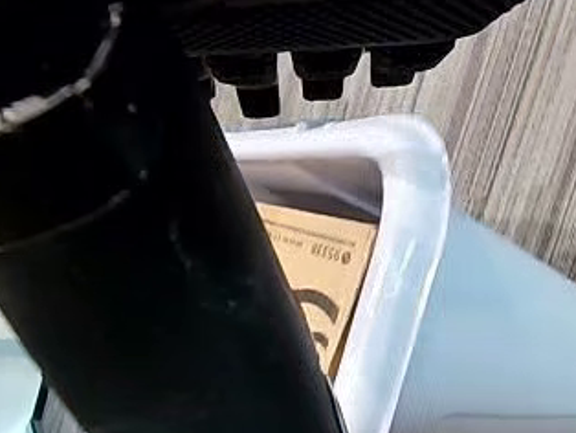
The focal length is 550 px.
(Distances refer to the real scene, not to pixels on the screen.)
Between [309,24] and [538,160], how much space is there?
0.72m

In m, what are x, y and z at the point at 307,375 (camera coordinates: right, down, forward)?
(0.002, 0.021, 0.071)

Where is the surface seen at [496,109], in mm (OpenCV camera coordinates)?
(292, -150, 801)

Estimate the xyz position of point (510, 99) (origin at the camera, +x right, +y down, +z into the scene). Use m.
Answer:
(0.304, -0.159, 0.783)

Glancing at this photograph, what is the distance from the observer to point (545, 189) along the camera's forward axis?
698 millimetres

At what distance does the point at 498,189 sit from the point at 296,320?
74.4cm

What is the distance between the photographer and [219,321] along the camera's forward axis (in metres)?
0.06

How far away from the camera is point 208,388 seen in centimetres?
6.2

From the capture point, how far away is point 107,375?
0.06 metres

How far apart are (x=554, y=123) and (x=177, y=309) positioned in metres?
0.75

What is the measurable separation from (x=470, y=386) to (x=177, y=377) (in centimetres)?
23.0

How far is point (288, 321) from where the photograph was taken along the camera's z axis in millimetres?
68

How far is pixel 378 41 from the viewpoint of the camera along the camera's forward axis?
7.3 centimetres

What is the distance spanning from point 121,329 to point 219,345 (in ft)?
0.04

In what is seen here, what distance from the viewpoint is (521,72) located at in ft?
2.56

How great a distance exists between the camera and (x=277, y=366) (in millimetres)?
66

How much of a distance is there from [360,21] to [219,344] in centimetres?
4.0

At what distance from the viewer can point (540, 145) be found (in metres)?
0.72
